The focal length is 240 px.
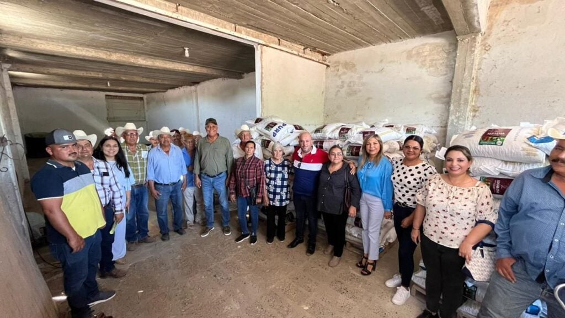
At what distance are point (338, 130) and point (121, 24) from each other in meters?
3.40

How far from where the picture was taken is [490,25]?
341 centimetres

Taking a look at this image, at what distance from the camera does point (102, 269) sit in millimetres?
2459

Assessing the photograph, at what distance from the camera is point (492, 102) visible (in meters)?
3.49

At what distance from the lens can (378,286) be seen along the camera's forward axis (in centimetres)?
234

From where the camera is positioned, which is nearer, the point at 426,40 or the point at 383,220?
the point at 383,220

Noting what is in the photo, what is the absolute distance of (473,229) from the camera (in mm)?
1614

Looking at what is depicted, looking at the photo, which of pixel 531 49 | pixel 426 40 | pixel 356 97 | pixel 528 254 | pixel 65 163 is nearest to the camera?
pixel 528 254

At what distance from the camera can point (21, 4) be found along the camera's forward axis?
2.68m

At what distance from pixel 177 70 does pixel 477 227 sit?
641 centimetres

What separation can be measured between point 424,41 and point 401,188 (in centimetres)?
324

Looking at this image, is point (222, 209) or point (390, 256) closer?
point (390, 256)

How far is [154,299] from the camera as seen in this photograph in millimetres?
2189

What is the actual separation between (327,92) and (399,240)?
12.9ft

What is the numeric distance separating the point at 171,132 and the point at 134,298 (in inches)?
105

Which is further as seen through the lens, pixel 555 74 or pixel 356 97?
pixel 356 97

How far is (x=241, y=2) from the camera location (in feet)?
9.22

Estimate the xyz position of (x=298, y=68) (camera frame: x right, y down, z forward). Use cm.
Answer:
(32, -182, 477)

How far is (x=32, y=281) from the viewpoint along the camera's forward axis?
1626 millimetres

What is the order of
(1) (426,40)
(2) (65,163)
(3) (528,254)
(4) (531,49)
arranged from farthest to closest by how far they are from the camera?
(1) (426,40), (4) (531,49), (2) (65,163), (3) (528,254)

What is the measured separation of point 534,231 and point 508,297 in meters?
0.47

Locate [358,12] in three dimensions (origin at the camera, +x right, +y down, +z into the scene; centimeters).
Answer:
(99, -191, 311)

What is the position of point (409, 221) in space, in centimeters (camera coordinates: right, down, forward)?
(109, 54, 205)
